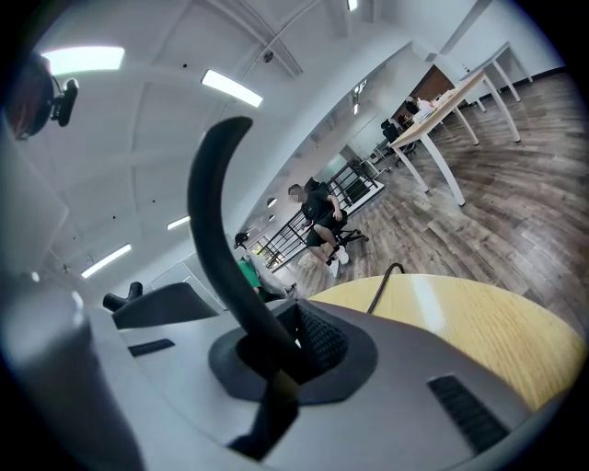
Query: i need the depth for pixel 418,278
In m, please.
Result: 0.145
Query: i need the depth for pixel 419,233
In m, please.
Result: 1.071
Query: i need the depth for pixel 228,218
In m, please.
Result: 4.994
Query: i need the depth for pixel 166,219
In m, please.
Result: 3.289
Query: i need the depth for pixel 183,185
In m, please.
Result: 3.121
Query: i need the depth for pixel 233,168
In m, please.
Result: 3.872
